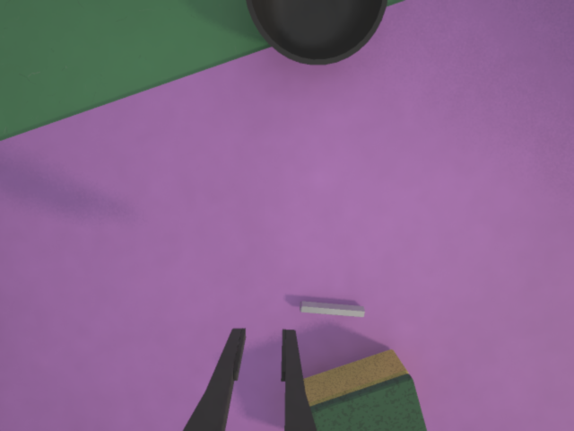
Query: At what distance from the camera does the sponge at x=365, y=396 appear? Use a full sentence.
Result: The sponge at x=365, y=396 is at a depth of 200 mm.
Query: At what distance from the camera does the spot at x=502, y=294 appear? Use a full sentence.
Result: The spot at x=502, y=294 is at a depth of 232 mm.
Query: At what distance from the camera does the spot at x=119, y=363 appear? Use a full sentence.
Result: The spot at x=119, y=363 is at a depth of 220 mm.
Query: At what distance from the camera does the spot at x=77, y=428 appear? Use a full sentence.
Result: The spot at x=77, y=428 is at a depth of 227 mm.
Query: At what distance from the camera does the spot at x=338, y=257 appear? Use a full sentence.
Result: The spot at x=338, y=257 is at a depth of 216 mm.
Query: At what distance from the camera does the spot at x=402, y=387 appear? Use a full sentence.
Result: The spot at x=402, y=387 is at a depth of 201 mm.
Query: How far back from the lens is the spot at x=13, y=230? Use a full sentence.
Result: Along the camera's viewing axis, the spot at x=13, y=230 is 197 mm out.
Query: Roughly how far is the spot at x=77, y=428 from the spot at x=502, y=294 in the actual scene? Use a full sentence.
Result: Measured in 3D, the distance from the spot at x=77, y=428 to the spot at x=502, y=294 is 349 mm.
